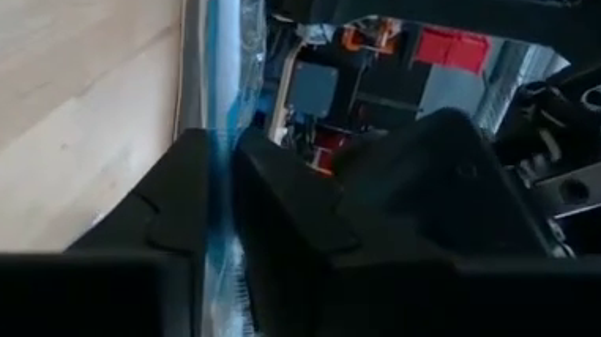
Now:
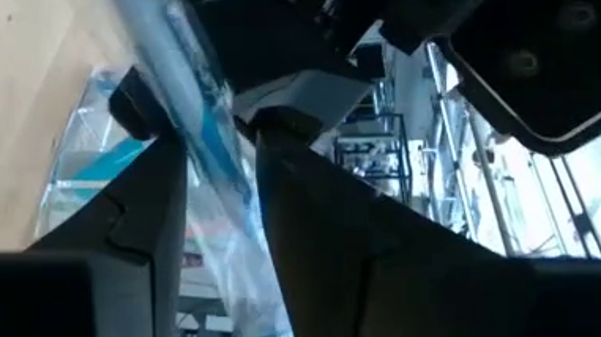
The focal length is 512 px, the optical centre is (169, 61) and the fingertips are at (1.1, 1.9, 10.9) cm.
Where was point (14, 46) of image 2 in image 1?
[55, 171]
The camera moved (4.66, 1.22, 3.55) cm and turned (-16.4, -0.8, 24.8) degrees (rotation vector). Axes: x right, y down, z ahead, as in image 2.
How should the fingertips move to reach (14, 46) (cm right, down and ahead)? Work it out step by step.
Same point in image 1: (55, 171)
Lens distortion: small
Without the rotation = (55, 171) rotated by (16.4, 0.8, -24.8) degrees = (90, 62)
Disparity in x = 90 - 14 = 76 px
Pixels from centre = 90 - 169 = -79 px
Depth = (focal length × move right - pixels from centre × move ahead) / disparity = (512 × 4.66 - (-79) × 3.55) / 76 = (2385.92 - (-280.45)) / 76 = 2666.37 / 76 = 35.1 cm
Right of the camera = (x - centre x) × depth / focal length = (14 - 169) × 35.1 / 512 = -10.6 cm
Down from the camera = (y - centre y) × depth / focal length = (46 - 61) × 35.1 / 512 = -1.0 cm
Offset = (right, down, depth) - fingertips = (-10.6, -1.0, 35.1) - (1.1, 1.9, 10.9) = (-11.7, -2.9, 24.2) cm
Is that point where the fingertips would close? no
